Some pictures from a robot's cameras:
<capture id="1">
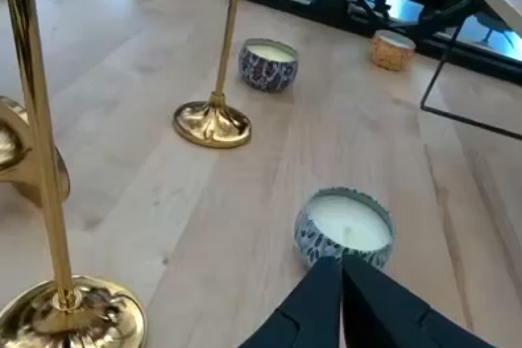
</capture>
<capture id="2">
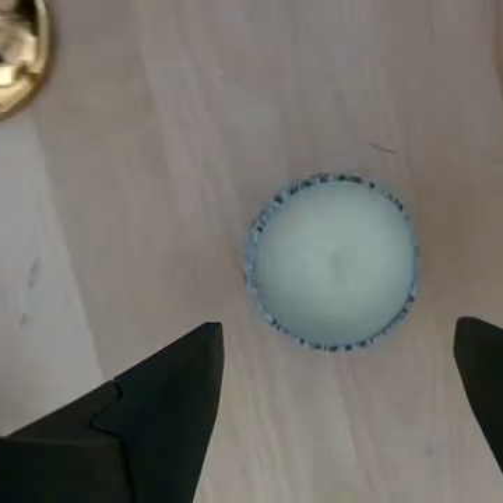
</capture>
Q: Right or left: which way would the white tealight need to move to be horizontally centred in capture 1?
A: left
